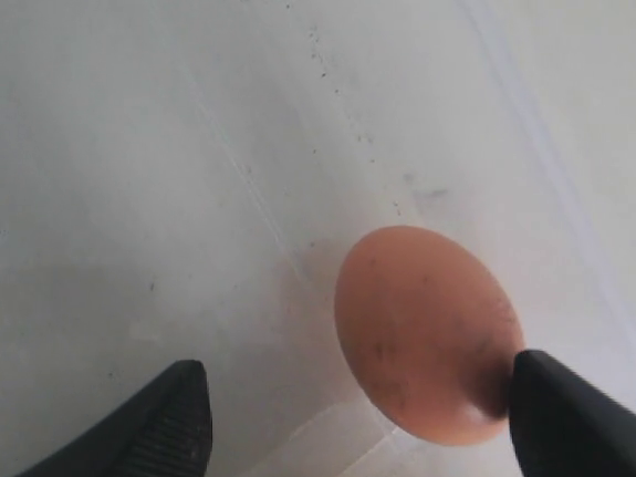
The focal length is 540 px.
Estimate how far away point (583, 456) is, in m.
0.087
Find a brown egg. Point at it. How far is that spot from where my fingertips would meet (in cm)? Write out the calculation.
Where the fingertips would meet: pixel (359, 399), depth ≈ 12.0 cm
Brown egg: pixel (428, 329), depth ≈ 12.1 cm
Ahead = object depth − fingertip depth = 12.1 − 12.0 = 0.1 cm
Right of the fingertips ≈ 1.5 cm
Down from the fingertips ≈ -1.5 cm
Total distance = √(ahead² + right² + down²) = √(0.1² + 1.5² + (-1.5)²) = 2.1 cm
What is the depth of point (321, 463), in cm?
16.1
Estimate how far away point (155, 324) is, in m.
0.143
